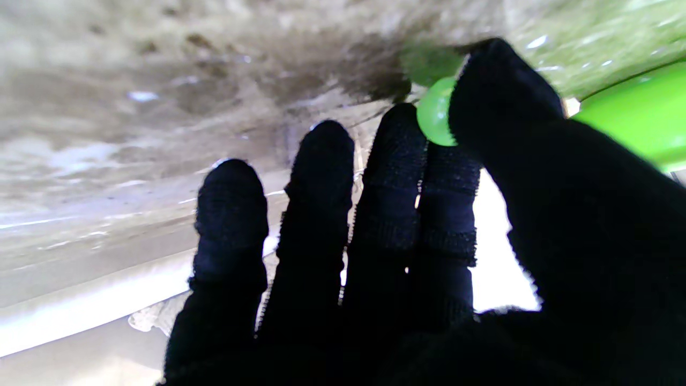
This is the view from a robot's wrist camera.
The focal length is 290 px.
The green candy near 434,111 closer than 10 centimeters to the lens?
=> yep
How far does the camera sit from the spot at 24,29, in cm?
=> Roughly 3.6 centimeters from the viewpoint.
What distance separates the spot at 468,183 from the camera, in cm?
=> Close to 10.5 centimeters.
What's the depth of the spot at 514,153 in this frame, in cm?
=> Approximately 6.1 centimeters.
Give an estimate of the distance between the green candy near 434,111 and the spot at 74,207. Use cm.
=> Roughly 14.9 centimeters.
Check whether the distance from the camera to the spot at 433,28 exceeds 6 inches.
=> nope
